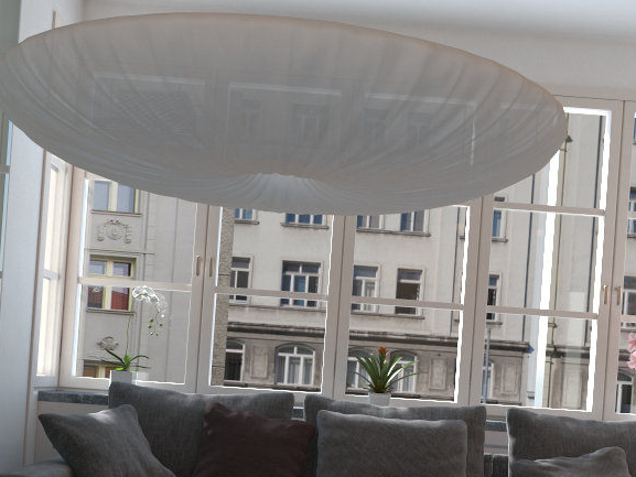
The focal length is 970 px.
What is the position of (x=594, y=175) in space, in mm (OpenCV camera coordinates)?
(15312, -3437, 54601)

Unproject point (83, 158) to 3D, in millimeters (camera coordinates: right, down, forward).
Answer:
(-599, -201, 2560)

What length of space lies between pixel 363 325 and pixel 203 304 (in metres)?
55.2

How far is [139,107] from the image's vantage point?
213 centimetres

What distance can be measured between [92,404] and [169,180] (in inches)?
89.0

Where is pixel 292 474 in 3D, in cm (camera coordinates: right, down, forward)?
(-11, 97, 396)

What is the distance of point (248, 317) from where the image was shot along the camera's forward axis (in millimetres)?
61703

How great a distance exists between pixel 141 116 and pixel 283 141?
0.31m

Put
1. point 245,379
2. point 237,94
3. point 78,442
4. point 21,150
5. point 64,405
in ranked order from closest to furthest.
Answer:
point 237,94 < point 78,442 < point 21,150 < point 64,405 < point 245,379

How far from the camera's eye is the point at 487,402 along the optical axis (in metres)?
56.5

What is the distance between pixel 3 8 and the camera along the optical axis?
155 inches

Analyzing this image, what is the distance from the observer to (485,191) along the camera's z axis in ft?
8.76

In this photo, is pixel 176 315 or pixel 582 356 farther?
pixel 176 315

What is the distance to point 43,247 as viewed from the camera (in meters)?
4.54

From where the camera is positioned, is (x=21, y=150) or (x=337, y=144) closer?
(x=337, y=144)

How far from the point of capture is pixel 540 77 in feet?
16.7

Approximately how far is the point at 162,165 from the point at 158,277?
6066cm

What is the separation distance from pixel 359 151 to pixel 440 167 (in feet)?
0.78

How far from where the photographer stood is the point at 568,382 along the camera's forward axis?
52971 millimetres

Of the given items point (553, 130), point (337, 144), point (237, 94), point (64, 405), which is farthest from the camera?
point (64, 405)

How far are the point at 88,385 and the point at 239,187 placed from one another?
98.2 inches

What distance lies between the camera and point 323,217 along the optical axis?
6161cm

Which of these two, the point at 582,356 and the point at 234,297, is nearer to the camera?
the point at 582,356
